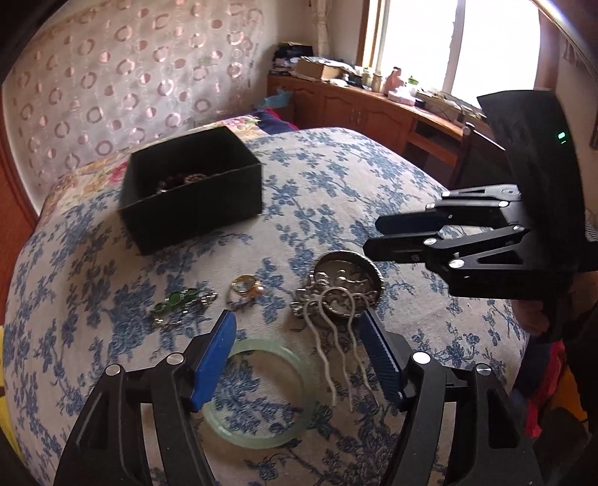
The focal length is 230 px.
What's the range from the camera to the spot at (358, 315)? A rough figure will do. -> Depth: 153 mm.
black box visible? -> Yes
Determine whether the green-stone brooch seen at (179, 303) is positioned at a distance of less than 80 mm from the camera. (Use "absent" if it's out of view.) -> No
How far into the scene is the spot at (134, 174), counting from the camera? A rough figure will do. -> Roughly 201 mm from the viewpoint.
What distance separates the wooden sideboard seen at (374, 108) from the camera? A rough figure will do. (Use "absent" if it's out of view.) -> The depth is 1157 mm.
